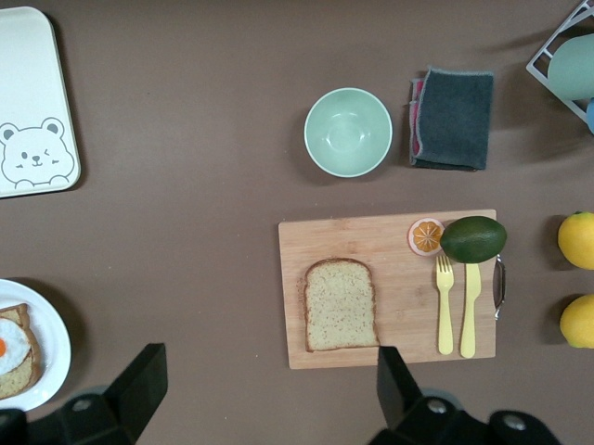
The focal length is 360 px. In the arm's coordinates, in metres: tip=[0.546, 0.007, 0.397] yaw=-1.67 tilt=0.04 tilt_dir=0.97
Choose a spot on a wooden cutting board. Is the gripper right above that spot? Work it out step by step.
Wooden cutting board: pixel (374, 240)
Spot straight below the gripper: (298, 238)
Offset right in the picture ≈ 0.115 m
Offset up in the picture ≈ -0.004 m
Picture right, in the arm's axes = (cos(yaw), sin(yaw)) = (cos(-1.67), sin(-1.67)) = (-0.099, -0.995)
Picture up, in the arm's axes = (-sin(yaw), cos(yaw)) = (0.995, -0.099)
Move = offset right · picture right + offset up · picture up = 0.115 · (-0.099, -0.995) + (-0.004) · (0.995, -0.099) = (-0.015, -0.114) m
Target = tip + move = (0.546, 0.007) + (-0.015, -0.114) = (0.531, -0.107) m
Distance to move = √((-0.015)² + (-0.114)²) = 0.115 m
Lined up (within 0.02 m)? 0.115 ≥ 0.02, so no
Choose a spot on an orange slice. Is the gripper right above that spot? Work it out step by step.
Orange slice: pixel (425, 232)
Spot straight below the gripper: (298, 238)
Offset right in the picture ≈ 0.190 m
Offset up in the picture ≈ 0.009 m
Picture right, in the arm's axes = (cos(yaw), sin(yaw)) = (cos(-1.67), sin(-1.67)) = (-0.099, -0.995)
Picture up, in the arm's axes = (-sin(yaw), cos(yaw)) = (0.995, -0.099)
Move = offset right · picture right + offset up · picture up = 0.190 · (-0.099, -0.995) + 0.009 · (0.995, -0.099) = (-0.010, -0.190) m
Target = tip + move = (0.546, 0.007) + (-0.010, -0.190) = (0.536, -0.183) m
Distance to move = √((-0.010)² + (-0.190)²) = 0.190 m
Lined up (within 0.02 m)? 0.190 ≥ 0.02, so no
